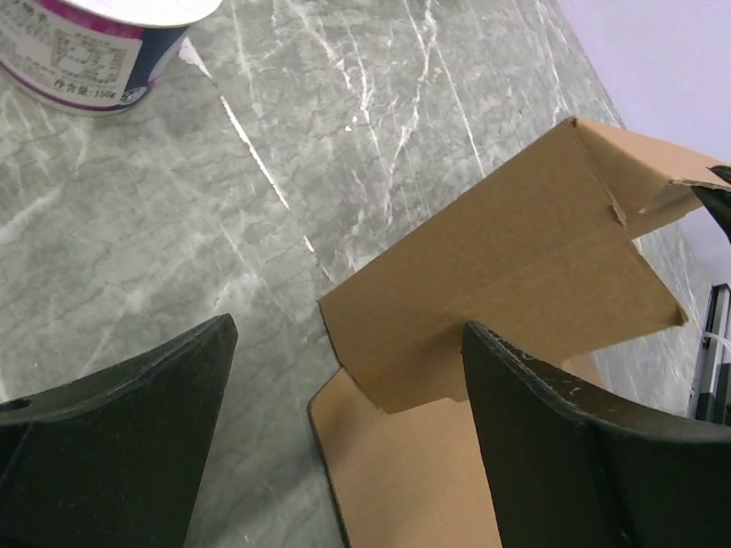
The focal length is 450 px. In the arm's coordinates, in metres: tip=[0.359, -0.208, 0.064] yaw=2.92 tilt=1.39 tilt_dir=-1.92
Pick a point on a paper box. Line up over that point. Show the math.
Paper box: at (531, 256)
Going straight down, the gripper lands at: (278, 363)
Offset right in the picture ~ 0.028 m
Offset up in the picture ~ 0.013 m
Picture right, in the arm's axes = (cos(yaw), sin(yaw)) = (cos(2.92), sin(2.92)) = (-0.976, 0.220)
Picture up, in the arm's axes = (-sin(yaw), cos(yaw)) = (-0.220, -0.976)
Move = offset right * picture right + offset up * picture up = 0.028 * (-0.976, 0.220) + 0.013 * (-0.220, -0.976) = (-0.030, -0.007) m
Target = tip + move = (0.359, -0.208) + (-0.030, -0.007) = (0.329, -0.215) m
Length of the move = sqrt((-0.030)**2 + (-0.007)**2) = 0.031 m
Lined up before the move (within 0.02 m)? 0.031 >= 0.02, so no
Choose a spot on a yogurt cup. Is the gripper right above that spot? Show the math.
Yogurt cup: at (89, 57)
Going straight down, the gripper lands at: (278, 363)
Offset right in the picture ~ -0.093 m
Offset up in the picture ~ 0.068 m
Picture right, in the arm's axes = (cos(yaw), sin(yaw)) = (cos(2.92), sin(2.92)) = (-0.976, 0.220)
Picture up, in the arm's axes = (-sin(yaw), cos(yaw)) = (-0.220, -0.976)
Move = offset right * picture right + offset up * picture up = -0.093 * (-0.976, 0.220) + 0.068 * (-0.220, -0.976) = (0.076, -0.087) m
Target = tip + move = (0.359, -0.208) + (0.076, -0.087) = (0.435, -0.295) m
Length of the move = sqrt(0.076**2 + (-0.087)**2) = 0.116 m
Lined up (within 0.02 m)? 0.116 >= 0.02, so no
